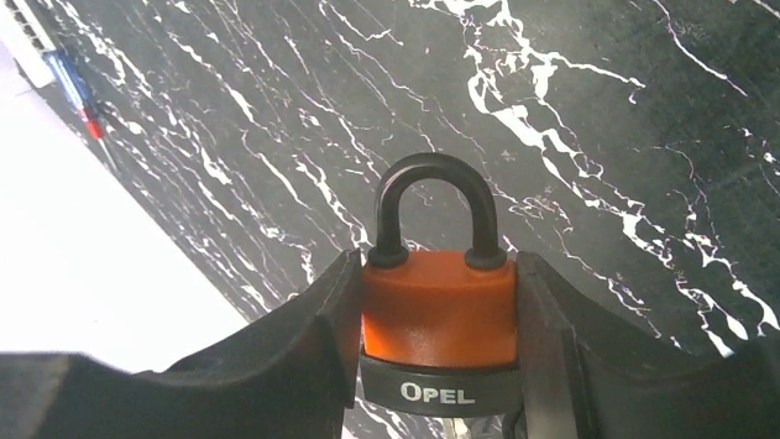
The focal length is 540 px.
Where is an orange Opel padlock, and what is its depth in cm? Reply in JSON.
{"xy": [438, 358], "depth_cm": 14.1}
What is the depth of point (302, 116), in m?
0.383
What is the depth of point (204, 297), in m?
0.739
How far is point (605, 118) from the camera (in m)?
0.243
